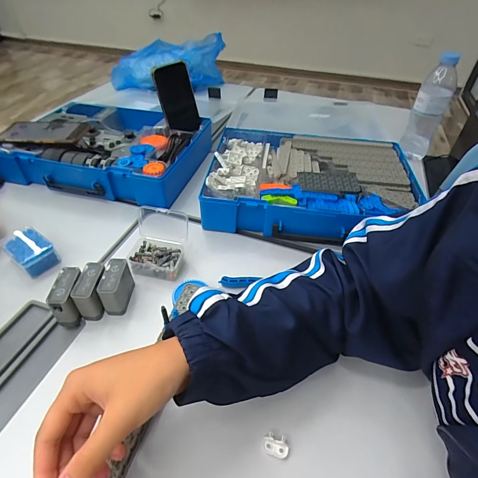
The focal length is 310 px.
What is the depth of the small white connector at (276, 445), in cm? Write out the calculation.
Opposite edges: (272, 431), (272, 456)
Actual size ≈ 2.4 cm
Size in pixels = 456 - 431 = 25 px
Distance = focal length * actual size / size in pixels = 310 * 2.4 / 25 = 29.8 cm
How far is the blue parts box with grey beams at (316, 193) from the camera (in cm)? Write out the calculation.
Opposite edges: (206, 177), (426, 199)
Actual size ≈ 41.1 cm
Size in pixels = sqrt((426 - 206)^2 + (199 - 177)^2) = 221 px
Distance = focal length * actual size / size in pixels = 310 * 41.1 / 221 = 57.7 cm
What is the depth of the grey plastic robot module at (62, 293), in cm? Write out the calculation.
Opposite edges: (65, 267), (65, 328)
Actual size ≈ 7.7 cm
Size in pixels = 328 - 267 = 61 px
Distance = focal length * actual size / size in pixels = 310 * 7.7 / 61 = 39.1 cm
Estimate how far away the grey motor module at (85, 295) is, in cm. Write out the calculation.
Opposite edges: (88, 262), (88, 320)
Actual size ≈ 7.4 cm
Size in pixels = 320 - 262 = 58 px
Distance = focal length * actual size / size in pixels = 310 * 7.4 / 58 = 39.6 cm
